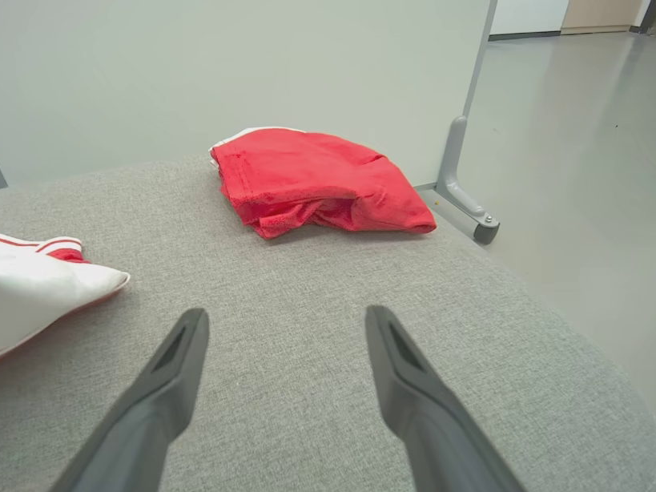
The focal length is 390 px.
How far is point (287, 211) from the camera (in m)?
0.295
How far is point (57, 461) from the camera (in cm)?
17.9
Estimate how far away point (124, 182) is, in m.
0.390
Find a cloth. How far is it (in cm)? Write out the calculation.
Pixel: (302, 177)
Edges: (222, 184), (405, 178)
Apparent size = √((405 - 222)² + (184 - 178)²) = 183 px
True size ≈ 14.9 cm
Distance from the camera = focal length · true size / apparent size = 390 · 14.9 / 183 = 31.8 cm
